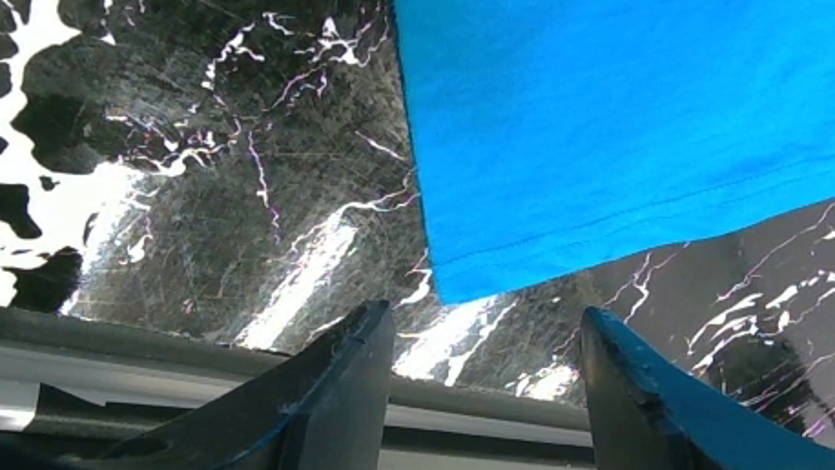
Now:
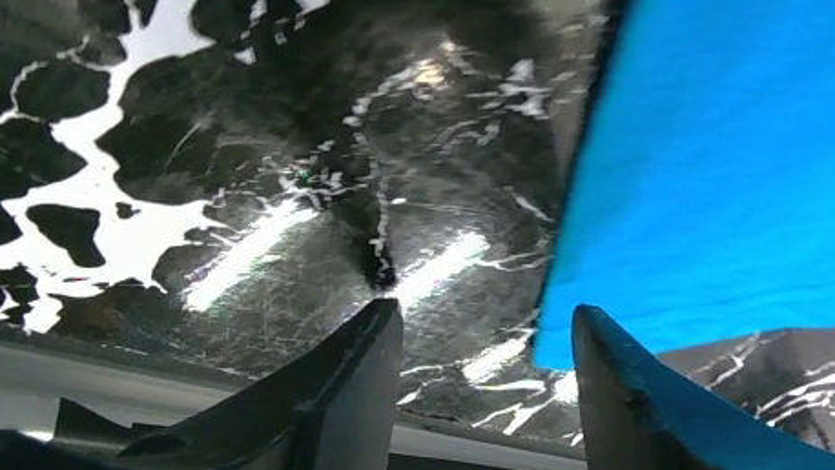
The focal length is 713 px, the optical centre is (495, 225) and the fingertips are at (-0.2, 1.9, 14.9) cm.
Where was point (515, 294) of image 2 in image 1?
[400, 234]
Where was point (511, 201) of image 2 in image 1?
[364, 143]
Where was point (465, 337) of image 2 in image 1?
[371, 283]
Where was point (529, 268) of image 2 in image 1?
[404, 207]
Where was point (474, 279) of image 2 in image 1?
[359, 222]
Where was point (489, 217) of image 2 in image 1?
[350, 160]
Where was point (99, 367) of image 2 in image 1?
[65, 346]
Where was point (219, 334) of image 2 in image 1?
[154, 296]
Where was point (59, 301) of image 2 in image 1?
[12, 274]
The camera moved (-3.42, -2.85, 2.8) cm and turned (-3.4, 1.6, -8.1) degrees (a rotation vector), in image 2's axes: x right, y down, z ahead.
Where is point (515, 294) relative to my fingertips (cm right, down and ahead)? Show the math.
Match in image 1: (400, 234)
Lens distortion: small
Without the rotation = (400, 234) rotated by (3.4, -1.6, 8.1) degrees = (382, 177)
Parallax in x = 382 - 515 = -133 px
Pixels from centre = 382 - 495 = -113 px
Depth = (focal length × move right - pixels from centre × move ahead) / parallax = (713 × (-3.42) - (-113) × 2.8) / (-133) = (-2438.46 - (-316.4)) / (-133) = -2122.06 / (-133) = 16.0 cm
Right of the camera = (x - centre x) × depth / focal length = (515 - 495) × 16.0 / 713 = 0.4 cm
Down from the camera = (y - centre y) × depth / focal length = (294 - 225) × 16.0 / 713 = 1.5 cm
From the fingertips = (right, down, depth) - fingertips = (0.4, 1.5, 16.0) - (-0.2, 1.9, 14.9) = (0.6, -0.4, 1.1) cm
Would closing now pinch that exact spot? maybe
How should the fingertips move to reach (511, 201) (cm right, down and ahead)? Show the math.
Match in image 1: (364, 143)
Lens distortion: small
Without the rotation = (364, 143) rotated by (3.4, -1.6, 8.1) degrees = (358, 80)
Parallax in x = 358 - 511 = -153 px
Pixels from centre = 358 - 495 = -137 px
Depth = (focal length × move right - pixels from centre × move ahead) / parallax = (713 × (-3.42) - (-137) × 2.8) / (-153) = (-2438.46 - (-383.6)) / (-153) = -2054.86 / (-153) = 13.4 cm
Right of the camera = (x - centre x) × depth / focal length = (511 - 495) × 13.4 / 713 = 0.3 cm
Down from the camera = (y - centre y) × depth / focal length = (201 - 225) × 13.4 / 713 = -0.5 cm
From the fingertips = (right, down, depth) - fingertips = (0.3, -0.5, 13.4) - (-0.2, 1.9, 14.9) = (0.5, -2.4, -1.5) cm
Would closing now pinch that exact spot? no
